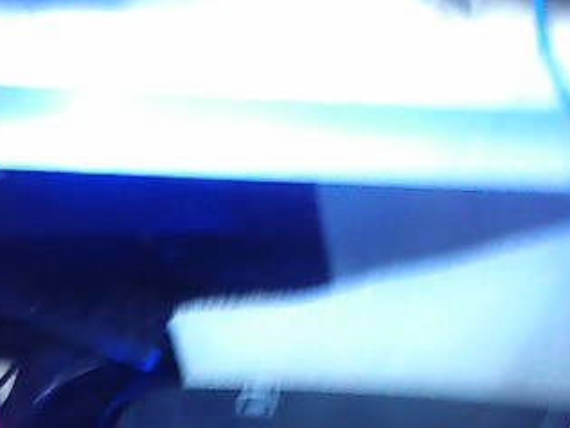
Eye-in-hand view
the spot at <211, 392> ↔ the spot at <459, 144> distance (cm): 22.1
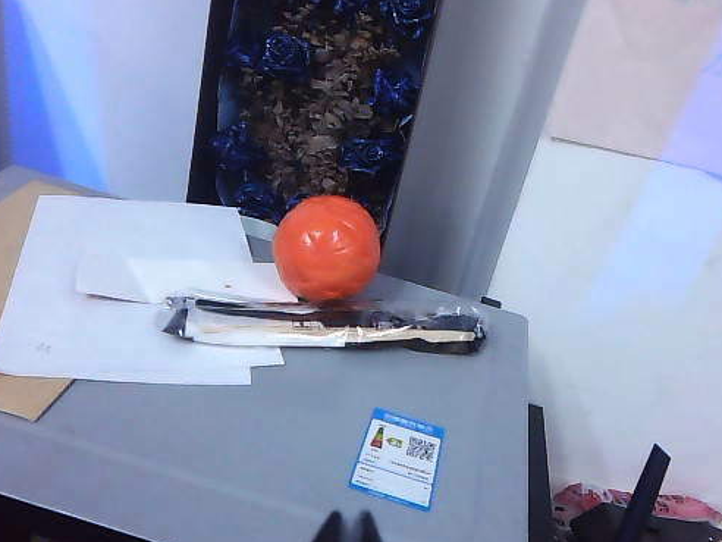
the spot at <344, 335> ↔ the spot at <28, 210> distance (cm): 25.9
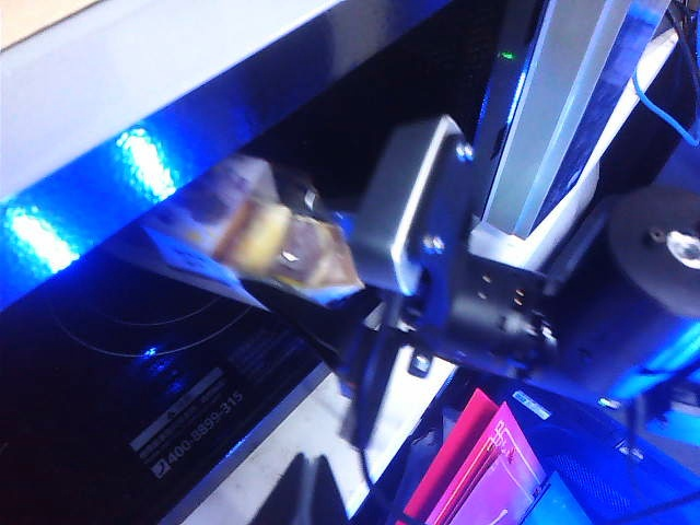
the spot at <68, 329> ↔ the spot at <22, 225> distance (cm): 25.1
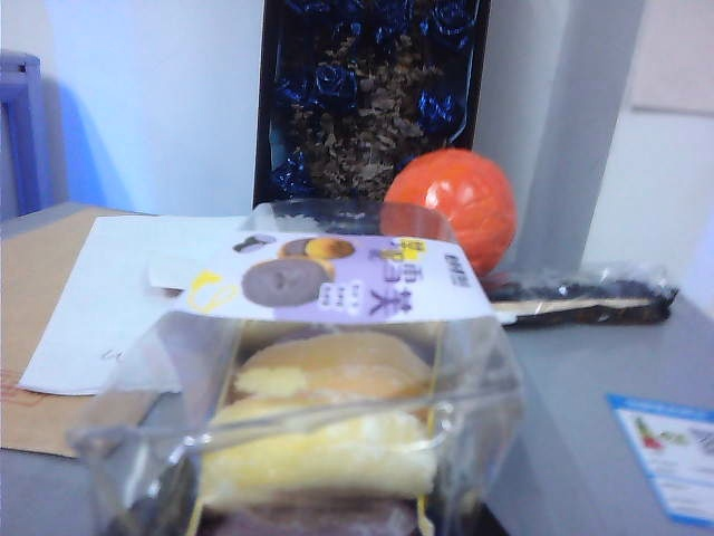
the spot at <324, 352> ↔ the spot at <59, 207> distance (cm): 35.1
